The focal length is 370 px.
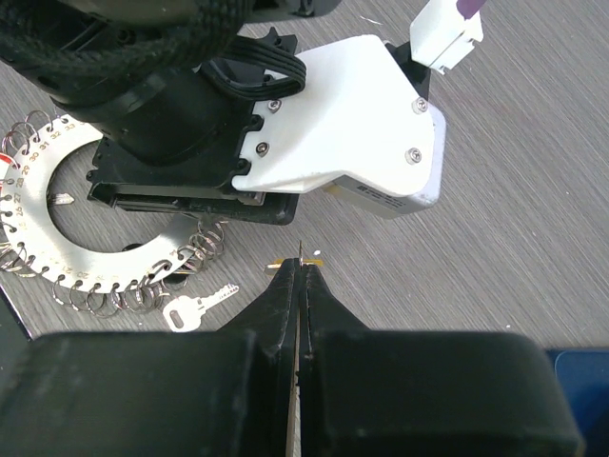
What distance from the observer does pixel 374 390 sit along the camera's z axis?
31 millimetres

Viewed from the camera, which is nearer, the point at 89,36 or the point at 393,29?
the point at 89,36

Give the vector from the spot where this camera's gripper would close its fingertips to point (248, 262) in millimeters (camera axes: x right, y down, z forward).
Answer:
(-39, 7, 125)

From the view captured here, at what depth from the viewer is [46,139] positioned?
26.3cm

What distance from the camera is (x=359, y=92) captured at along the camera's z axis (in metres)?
0.13

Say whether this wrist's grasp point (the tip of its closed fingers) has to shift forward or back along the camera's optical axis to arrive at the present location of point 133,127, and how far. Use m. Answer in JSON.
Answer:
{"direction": "back", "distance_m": 0.024}

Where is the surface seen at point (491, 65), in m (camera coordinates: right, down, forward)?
(0.189, -0.166, 0.376)

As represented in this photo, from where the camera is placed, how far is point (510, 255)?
32.3cm

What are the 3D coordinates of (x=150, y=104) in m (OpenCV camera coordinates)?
(-0.051, -0.040, 0.121)

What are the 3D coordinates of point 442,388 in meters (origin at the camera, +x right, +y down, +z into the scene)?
(0.011, 0.014, 0.031)

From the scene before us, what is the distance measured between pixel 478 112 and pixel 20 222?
0.39m

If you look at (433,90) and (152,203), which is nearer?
(152,203)

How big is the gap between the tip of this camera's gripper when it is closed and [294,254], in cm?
13.4

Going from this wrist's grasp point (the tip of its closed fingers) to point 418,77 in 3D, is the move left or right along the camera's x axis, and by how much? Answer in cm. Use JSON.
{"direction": "right", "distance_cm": 5.1}

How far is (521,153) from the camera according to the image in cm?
35.5

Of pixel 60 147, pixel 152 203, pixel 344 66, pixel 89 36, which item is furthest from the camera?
pixel 60 147

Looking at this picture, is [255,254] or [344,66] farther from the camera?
[255,254]

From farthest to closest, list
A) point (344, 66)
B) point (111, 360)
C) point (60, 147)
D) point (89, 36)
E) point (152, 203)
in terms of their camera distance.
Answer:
1. point (60, 147)
2. point (152, 203)
3. point (344, 66)
4. point (89, 36)
5. point (111, 360)

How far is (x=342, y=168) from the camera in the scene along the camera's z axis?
12.6cm

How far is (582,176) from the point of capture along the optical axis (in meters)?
0.36

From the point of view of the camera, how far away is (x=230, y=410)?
3.4cm

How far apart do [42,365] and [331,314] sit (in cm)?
6.7

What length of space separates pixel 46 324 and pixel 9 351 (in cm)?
2.4

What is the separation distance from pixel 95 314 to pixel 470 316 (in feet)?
0.91

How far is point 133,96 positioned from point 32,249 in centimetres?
18.9

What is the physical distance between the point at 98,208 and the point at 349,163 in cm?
21.2

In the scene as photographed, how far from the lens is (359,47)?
135mm
